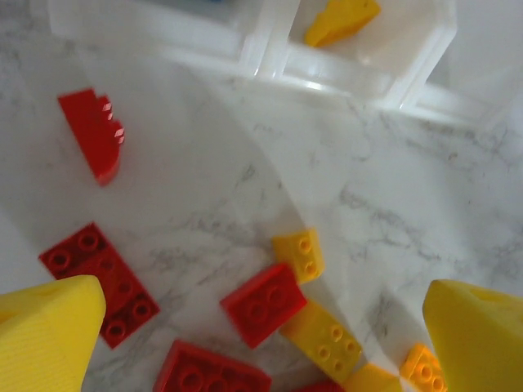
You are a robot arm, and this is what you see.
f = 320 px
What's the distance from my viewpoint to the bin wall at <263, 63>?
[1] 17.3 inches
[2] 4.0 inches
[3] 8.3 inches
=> 3
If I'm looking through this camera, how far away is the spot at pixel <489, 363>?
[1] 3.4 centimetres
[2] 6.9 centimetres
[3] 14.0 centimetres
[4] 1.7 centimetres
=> 2
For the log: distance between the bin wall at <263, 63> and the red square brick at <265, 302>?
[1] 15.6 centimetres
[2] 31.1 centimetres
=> 1
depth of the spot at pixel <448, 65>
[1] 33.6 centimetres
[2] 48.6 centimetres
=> 1
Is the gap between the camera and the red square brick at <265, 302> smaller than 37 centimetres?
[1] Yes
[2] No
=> 1
